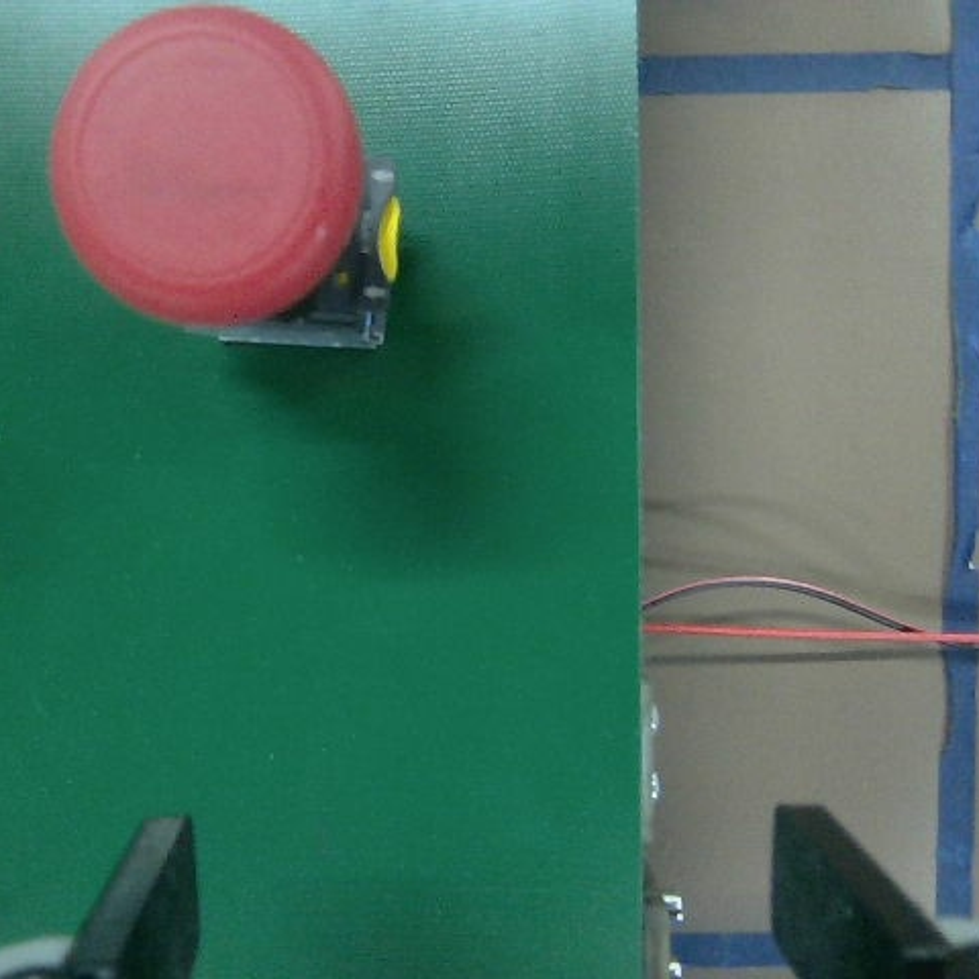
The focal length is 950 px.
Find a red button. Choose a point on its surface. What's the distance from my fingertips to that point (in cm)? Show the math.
Where the fingertips would meet: pixel (477, 831), depth ≈ 16.0 cm
Red button: pixel (207, 151), depth ≈ 11.3 cm
Ahead = object depth − fingertip depth = 11.3 − 16.0 = -4.7 cm
Right of the fingertips ≈ -3.6 cm
Down from the fingertips ≈ -9.8 cm
Total distance = √(ahead² + right² + down²) = √((-4.7)² + (-3.6)² + (-9.8)²) = 11.4 cm
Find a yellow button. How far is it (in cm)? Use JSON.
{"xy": [388, 235], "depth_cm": 16.1}
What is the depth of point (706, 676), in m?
0.258
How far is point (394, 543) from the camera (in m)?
0.187
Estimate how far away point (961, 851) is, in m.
0.257
